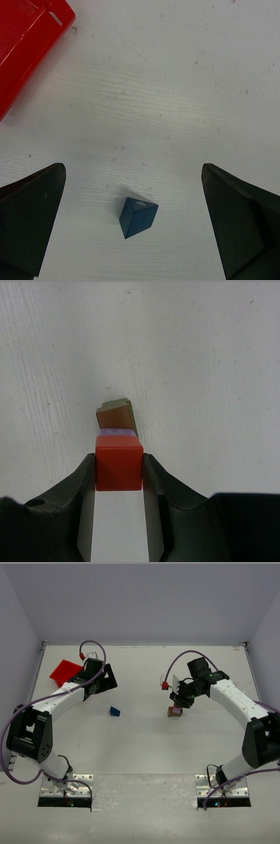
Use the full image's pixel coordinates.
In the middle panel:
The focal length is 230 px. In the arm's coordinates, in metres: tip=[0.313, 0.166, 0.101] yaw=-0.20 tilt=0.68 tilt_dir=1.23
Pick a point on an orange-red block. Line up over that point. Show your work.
Orange-red block: at (118, 467)
Going straight down, the gripper lands at: (121, 453)
Gap right in the image ≈ -0.002 m
Gap up in the image ≈ -0.005 m
Image right, in the arm's axes = (cos(yaw), sin(yaw)) = (cos(-0.20), sin(-0.20)) = (0.980, -0.199)
Image up, in the arm's axes = (-sin(yaw), cos(yaw)) = (0.199, 0.980)
Move = gap right × image right + gap up × image up = -0.002 × (0.980, -0.199) + (-0.005) × (0.199, 0.980) = (-0.003, -0.005) m
Target = tip + move = (0.313, 0.166) + (-0.003, -0.005) = (0.310, 0.161) m
Distance to move = √((-0.003)² + (-0.005)²) = 0.006 m
Lined up already (within 0.02 m)? 0.006 < 0.02, so yes
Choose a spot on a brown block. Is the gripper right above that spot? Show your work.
Brown block: at (115, 416)
Going straight down, the gripper lands at: (121, 453)
Gap right in the image ≈ 0.001 m
Gap up in the image ≈ 0.015 m
Image right, in the arm's axes = (cos(yaw), sin(yaw)) = (cos(-0.20), sin(-0.20)) = (0.980, -0.199)
Image up, in the arm's axes = (-sin(yaw), cos(yaw)) = (0.199, 0.980)
Move = gap right × image right + gap up × image up = 0.001 × (0.980, -0.199) + 0.015 × (0.199, 0.980) = (0.004, 0.015) m
Target = tip + move = (0.313, 0.166) + (0.004, 0.015) = (0.317, 0.181) m
Distance to move = √(0.004² + 0.015²) = 0.016 m
Lined up (within 0.02 m)? 0.016 < 0.02, so yes
